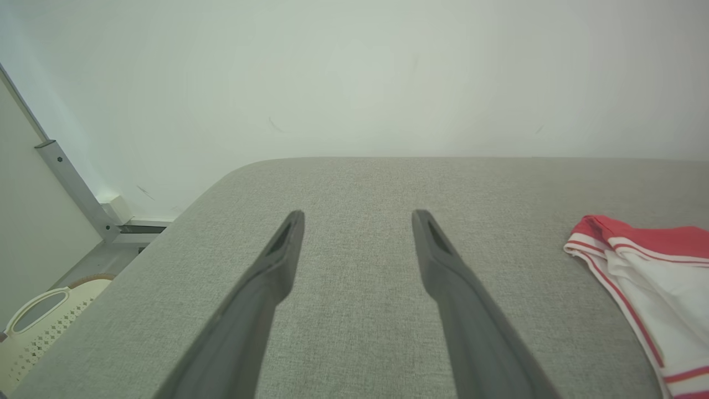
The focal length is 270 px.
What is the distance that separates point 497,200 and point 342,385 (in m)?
0.260

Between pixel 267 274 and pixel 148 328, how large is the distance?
229 mm

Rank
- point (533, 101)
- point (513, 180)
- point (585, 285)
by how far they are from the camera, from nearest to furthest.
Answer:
point (585, 285) → point (513, 180) → point (533, 101)

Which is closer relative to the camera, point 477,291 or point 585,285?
point 477,291

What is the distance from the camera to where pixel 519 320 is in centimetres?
20.0

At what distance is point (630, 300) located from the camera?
7.84 inches

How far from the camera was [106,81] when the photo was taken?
0.611 m

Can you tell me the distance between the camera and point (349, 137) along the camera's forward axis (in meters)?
0.619

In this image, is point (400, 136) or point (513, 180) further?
point (400, 136)

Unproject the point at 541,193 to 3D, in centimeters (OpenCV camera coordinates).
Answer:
(22.7, -2.1, 32.3)

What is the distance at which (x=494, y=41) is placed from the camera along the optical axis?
48.2 cm

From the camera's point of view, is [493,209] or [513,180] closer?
[493,209]

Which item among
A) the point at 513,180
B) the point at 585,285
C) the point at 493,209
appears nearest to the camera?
the point at 585,285

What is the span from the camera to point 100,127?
0.685 metres

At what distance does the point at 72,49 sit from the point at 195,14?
0.341 meters

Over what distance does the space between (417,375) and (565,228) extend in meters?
0.215

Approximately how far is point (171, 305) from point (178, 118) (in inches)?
22.65

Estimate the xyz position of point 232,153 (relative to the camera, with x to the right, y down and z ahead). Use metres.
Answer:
(-0.314, -0.146, 0.682)

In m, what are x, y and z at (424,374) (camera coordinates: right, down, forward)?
(0.047, 0.111, 0.180)

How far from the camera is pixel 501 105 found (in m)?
0.541

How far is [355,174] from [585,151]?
0.525 meters

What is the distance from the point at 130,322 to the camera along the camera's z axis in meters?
0.233

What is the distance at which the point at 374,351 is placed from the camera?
194 mm
